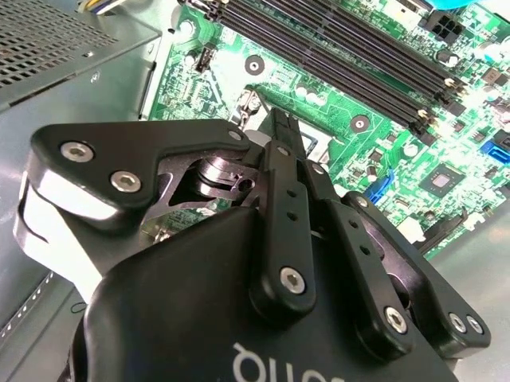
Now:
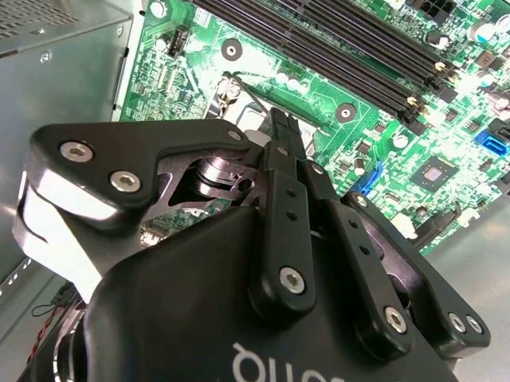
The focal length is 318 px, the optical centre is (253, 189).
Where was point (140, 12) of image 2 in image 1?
[169, 30]
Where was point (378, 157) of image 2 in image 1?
[390, 165]
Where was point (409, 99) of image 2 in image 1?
[420, 112]
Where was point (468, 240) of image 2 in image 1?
[473, 243]
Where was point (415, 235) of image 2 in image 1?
[423, 238]
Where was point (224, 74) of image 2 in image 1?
[246, 87]
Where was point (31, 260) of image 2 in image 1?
hidden
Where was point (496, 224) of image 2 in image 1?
[501, 227]
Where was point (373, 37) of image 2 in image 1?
[387, 55]
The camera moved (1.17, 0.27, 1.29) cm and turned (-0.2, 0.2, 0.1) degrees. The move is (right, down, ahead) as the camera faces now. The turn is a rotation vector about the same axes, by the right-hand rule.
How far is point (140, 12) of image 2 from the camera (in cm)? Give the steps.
Match in image 1: (169, 30)
Lens distortion: small
Corrected for the turn = (169, 30) rotated by (0.2, -0.2, -0.1) degrees = (167, 29)
Shift in x = 167 − 140 = 27 px
Pixels from centre = 167 − 253 = -86 px
Depth = (focal length × move right − pixels from centre × move ahead) ÷ shift = (318 × 1.17 − (-86) × 1.29) ÷ 27 = (372.06 − (-110.94)) ÷ 27 = 483 ÷ 27 = 17.9 cm
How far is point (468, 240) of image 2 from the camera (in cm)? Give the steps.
Match in image 1: (473, 243)
Lens distortion: small
Corrected for the turn = (473, 243) rotated by (0.2, -0.2, -0.1) degrees = (471, 241)
Shift in x = 471 − 468 = 3 px, too small to triangulate
Depth by eye ≈ 22.8 cm
